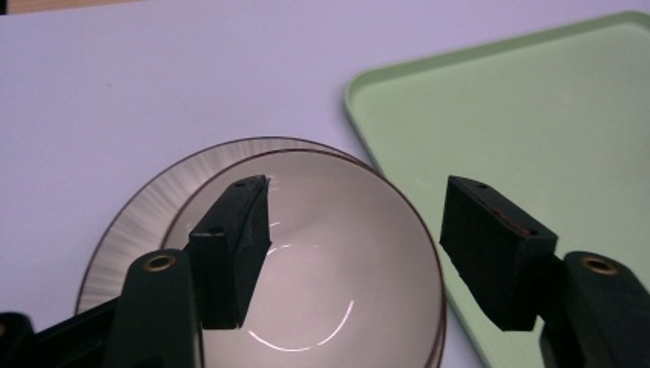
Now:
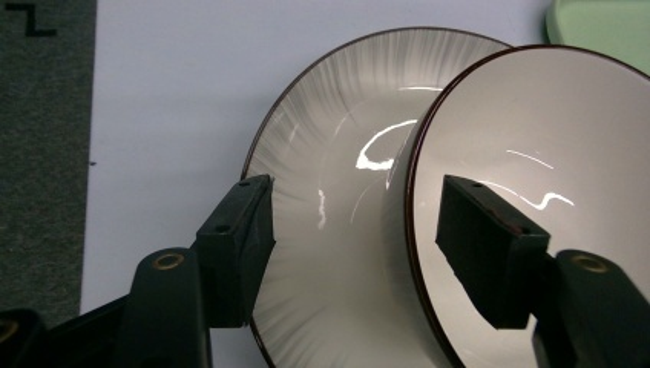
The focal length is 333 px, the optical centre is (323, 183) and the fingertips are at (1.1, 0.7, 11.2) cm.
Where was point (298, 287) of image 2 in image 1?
out of view
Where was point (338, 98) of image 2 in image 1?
[170, 208]
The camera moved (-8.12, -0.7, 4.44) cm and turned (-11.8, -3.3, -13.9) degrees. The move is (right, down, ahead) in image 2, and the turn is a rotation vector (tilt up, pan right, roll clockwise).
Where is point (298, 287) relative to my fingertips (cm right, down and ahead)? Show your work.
Match in image 1: out of view, so can't triangulate
Depth by eye ≈ 13.4 cm
Right of the camera = (x - centre x) × depth / focal length = (298 - 323) × 13.4 / 333 = -1.0 cm
Down from the camera = (y - centre y) × depth / focal length = (287 - 183) × 13.4 / 333 = 4.2 cm
From the fingertips = (right, down, depth) - fingertips = (-1.0, 4.2, 13.4) - (1.1, 0.7, 11.2) = (-2.1, 3.5, 2.2) cm
Between the fingers? no
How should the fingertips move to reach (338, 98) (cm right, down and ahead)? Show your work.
Match in image 1: (170, 208)
Lens distortion: small
Without the rotation = (170, 208) rotated by (11.8, 3.3, 13.9) degrees = (197, 105)
Shift in x = 197 - 338 = -141 px
Pixels from centre = 197 - 323 = -126 px
Depth = (focal length × move right - pixels from centre × move ahead) / shift = (333 × (-8.12) - (-126) × 4.44) / (-141) = (-2703.96 - (-559.44)) / (-141) = -2144.52 / (-141) = 15.2 cm
Right of the camera = (x - centre x) × depth / focal length = (338 - 323) × 15.2 / 333 = 0.7 cm
Down from the camera = (y - centre y) × depth / focal length = (98 - 183) × 15.2 / 333 = -3.9 cm
From the fingertips = (right, down, depth) - fingertips = (0.7, -3.9, 15.2) - (1.1, 0.7, 11.2) = (-0.4, -4.6, 4.0) cm
Between the fingers? no
